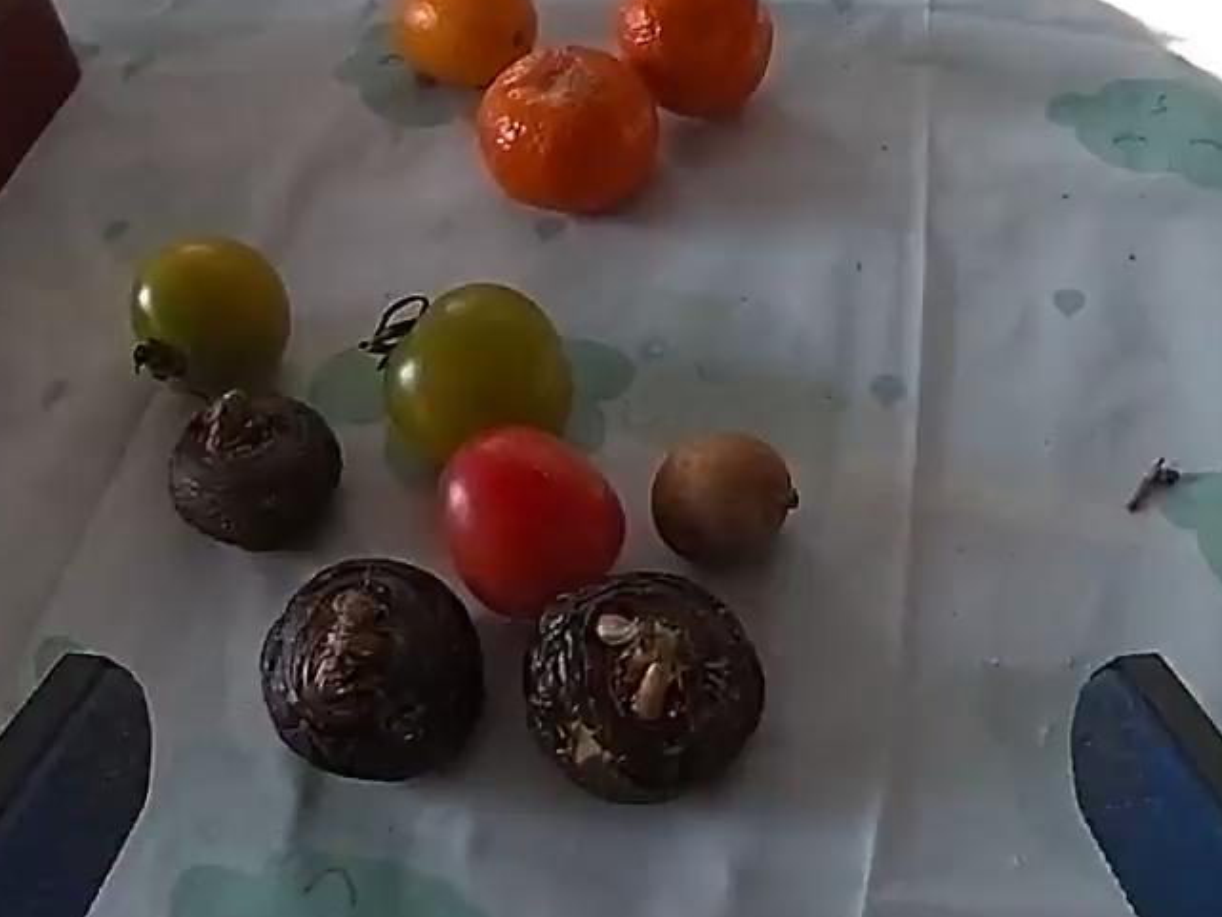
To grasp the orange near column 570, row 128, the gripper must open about 41 mm.
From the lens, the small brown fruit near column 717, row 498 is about 202 mm away.
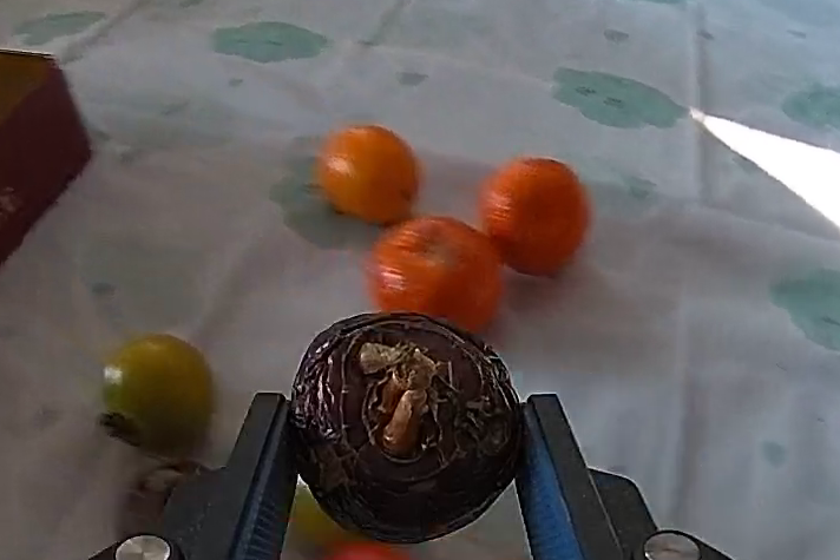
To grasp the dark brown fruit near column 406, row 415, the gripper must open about 36 mm.
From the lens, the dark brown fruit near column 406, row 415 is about 105 mm away.
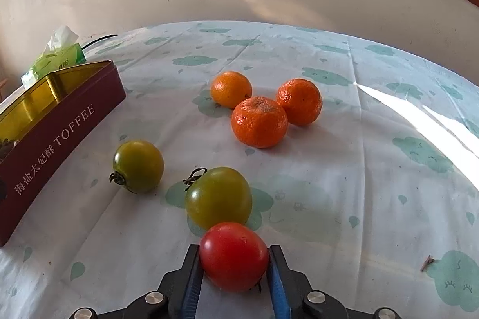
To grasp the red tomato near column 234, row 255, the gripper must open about 32 mm.
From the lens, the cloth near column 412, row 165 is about 162 mm away.
